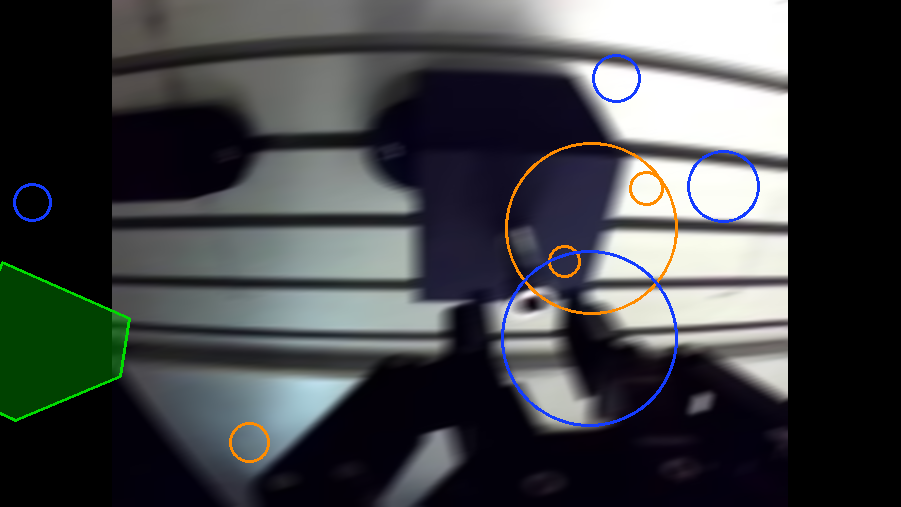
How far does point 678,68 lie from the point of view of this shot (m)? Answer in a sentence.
The z-distance from the camera to point 678,68 is 0.225 m.

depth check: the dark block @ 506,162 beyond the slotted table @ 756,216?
No

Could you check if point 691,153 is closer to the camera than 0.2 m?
No

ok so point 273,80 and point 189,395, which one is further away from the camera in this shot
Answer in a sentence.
Between point 273,80 and point 189,395, the more distant from the lens is point 189,395.

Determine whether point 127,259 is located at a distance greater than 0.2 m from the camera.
Yes

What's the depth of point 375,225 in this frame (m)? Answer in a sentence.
Relative to the camera, point 375,225 sits at a depth of 0.282 m.

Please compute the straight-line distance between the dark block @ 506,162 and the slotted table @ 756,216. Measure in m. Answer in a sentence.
A string stretched from the dark block @ 506,162 to the slotted table @ 756,216 would measure 0.206 m.

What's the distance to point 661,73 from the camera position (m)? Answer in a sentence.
From the viewpoint of this photo, point 661,73 is 0.222 m away.

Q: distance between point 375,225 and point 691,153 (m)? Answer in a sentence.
Measured in 3D, the distance from point 375,225 to point 691,153 is 0.179 m.

